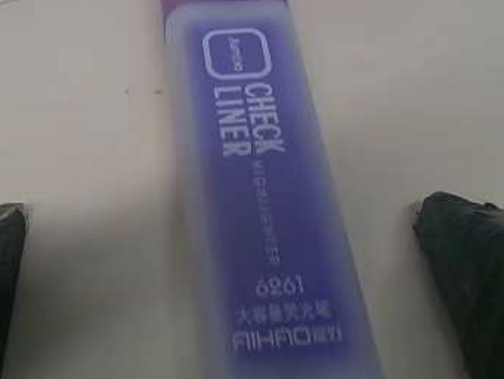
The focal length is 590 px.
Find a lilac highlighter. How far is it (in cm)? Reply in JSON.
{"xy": [265, 240], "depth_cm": 8.7}
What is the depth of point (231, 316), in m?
0.08
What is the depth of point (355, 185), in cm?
10.7
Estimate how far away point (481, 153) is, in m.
0.11
